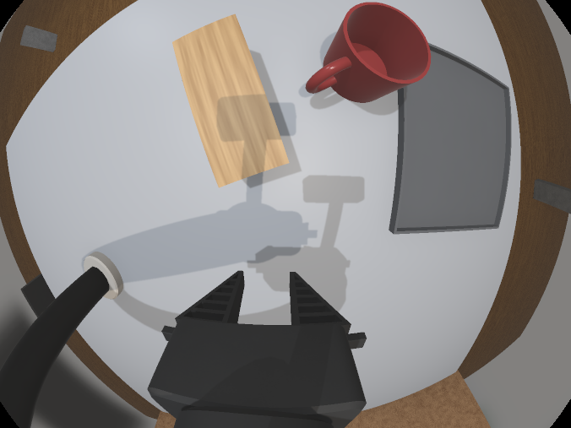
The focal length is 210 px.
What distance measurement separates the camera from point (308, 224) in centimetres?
24.7

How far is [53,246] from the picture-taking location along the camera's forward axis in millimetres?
257

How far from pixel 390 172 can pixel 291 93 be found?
0.15m

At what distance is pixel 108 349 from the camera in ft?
1.16

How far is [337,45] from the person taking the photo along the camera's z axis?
13.1cm

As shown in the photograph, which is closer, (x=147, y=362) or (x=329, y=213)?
(x=329, y=213)

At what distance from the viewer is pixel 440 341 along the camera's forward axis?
0.34 m

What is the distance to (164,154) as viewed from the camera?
218mm

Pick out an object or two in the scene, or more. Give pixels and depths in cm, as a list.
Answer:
- mug (379, 48): 16.8 cm
- block (228, 101): 13.7 cm
- tray (451, 149): 21.5 cm

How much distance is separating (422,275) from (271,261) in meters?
0.24

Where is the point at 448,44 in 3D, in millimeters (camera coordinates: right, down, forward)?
(237, -248, 168)

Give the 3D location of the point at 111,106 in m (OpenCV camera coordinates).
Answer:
(-0.236, -0.148, 0.193)

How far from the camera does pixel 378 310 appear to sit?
0.29 meters

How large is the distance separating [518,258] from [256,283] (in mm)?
2776

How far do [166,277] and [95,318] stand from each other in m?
0.33

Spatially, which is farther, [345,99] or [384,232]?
[384,232]

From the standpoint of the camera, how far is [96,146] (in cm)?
20.7
